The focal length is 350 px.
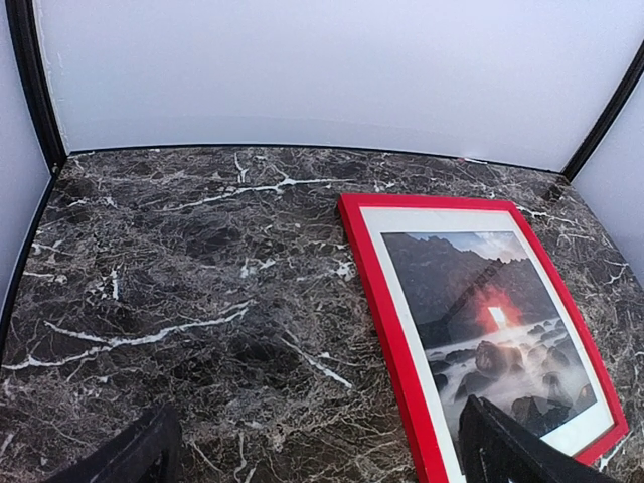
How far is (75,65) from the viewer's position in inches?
14.82

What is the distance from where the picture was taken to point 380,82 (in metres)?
0.515

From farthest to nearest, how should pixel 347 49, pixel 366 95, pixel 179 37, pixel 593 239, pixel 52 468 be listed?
1. pixel 593 239
2. pixel 366 95
3. pixel 347 49
4. pixel 179 37
5. pixel 52 468

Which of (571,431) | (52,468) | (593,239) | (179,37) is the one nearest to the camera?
(52,468)

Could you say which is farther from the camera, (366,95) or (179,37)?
(366,95)

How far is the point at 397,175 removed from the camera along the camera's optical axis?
554 mm

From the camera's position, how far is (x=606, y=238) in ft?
1.966

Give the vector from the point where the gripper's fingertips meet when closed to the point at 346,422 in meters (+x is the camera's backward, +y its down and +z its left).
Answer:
(-0.200, 0.113, -0.029)

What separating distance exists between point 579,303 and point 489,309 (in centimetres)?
22.5

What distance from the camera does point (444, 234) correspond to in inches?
18.23

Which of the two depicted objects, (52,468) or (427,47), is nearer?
(52,468)

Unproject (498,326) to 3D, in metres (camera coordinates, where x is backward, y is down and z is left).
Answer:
(-0.378, 0.104, -0.230)

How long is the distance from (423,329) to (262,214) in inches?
9.51

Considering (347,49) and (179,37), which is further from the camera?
(347,49)

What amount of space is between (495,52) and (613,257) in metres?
0.505

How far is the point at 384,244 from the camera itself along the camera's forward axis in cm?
42.9

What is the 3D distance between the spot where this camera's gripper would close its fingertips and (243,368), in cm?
23.6

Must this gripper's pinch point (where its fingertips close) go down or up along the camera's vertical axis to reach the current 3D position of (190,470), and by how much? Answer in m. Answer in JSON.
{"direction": "down", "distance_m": 0.139}

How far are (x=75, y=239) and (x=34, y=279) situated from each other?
73 mm

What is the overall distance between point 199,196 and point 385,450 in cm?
37.3

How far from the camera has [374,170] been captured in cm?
54.9

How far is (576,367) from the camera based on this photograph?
35.3 centimetres

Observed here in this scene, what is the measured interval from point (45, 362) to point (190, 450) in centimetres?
17.3

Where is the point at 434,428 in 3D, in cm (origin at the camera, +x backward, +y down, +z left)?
(-28.6, 17.8, -11.6)

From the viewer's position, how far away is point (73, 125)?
1.463ft

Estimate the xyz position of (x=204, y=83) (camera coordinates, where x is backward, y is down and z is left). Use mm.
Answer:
(-459, -238, 161)

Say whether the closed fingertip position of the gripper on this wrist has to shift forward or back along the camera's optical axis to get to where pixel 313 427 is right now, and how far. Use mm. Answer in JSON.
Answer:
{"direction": "forward", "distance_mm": 192}
